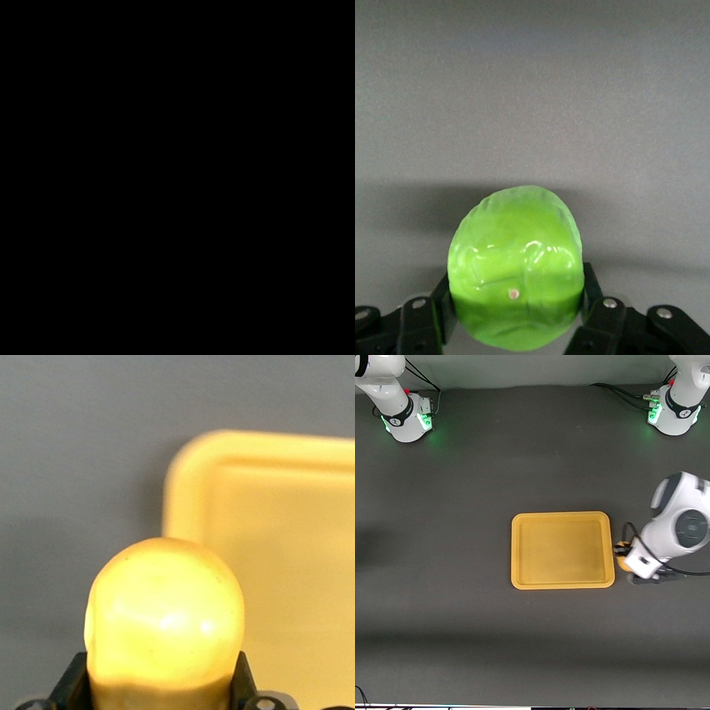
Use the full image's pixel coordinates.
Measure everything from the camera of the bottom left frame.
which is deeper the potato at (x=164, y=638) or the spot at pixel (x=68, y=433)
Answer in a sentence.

Of the potato at (x=164, y=638) and the spot at pixel (x=68, y=433), the more distant from the viewpoint is the spot at pixel (x=68, y=433).

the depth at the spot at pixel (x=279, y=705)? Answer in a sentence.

Along the camera's viewing axis, the spot at pixel (x=279, y=705) is 114mm out.

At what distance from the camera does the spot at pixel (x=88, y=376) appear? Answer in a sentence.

Measured from the camera, the spot at pixel (x=88, y=376) is 243mm away.

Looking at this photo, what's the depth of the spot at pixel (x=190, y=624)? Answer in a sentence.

Relative to the camera, the spot at pixel (x=190, y=624) sits at a depth of 134mm.

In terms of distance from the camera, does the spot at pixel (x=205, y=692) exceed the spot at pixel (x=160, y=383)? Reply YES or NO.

NO.

